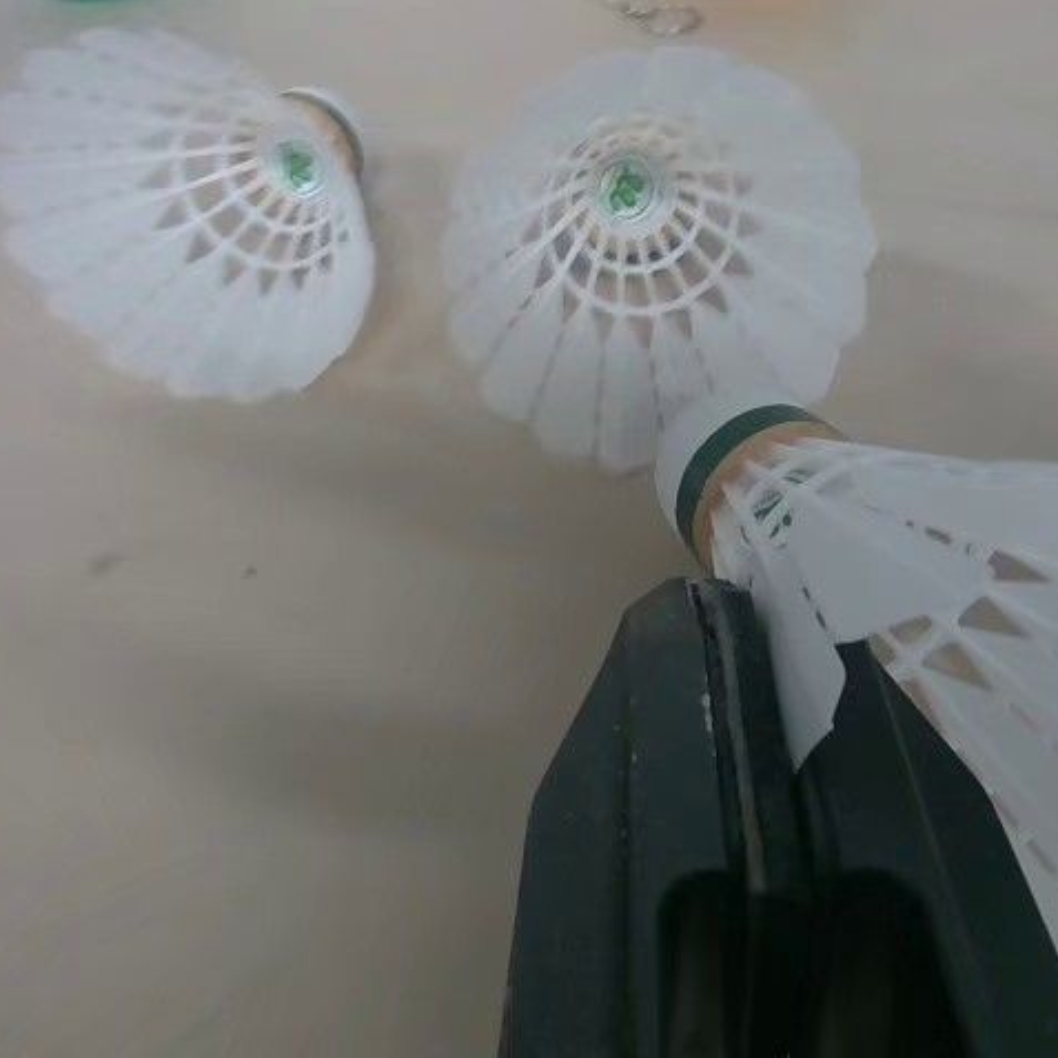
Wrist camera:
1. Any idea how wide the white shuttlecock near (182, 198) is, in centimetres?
6.7 centimetres.
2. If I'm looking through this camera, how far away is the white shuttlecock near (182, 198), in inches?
6.1 inches.
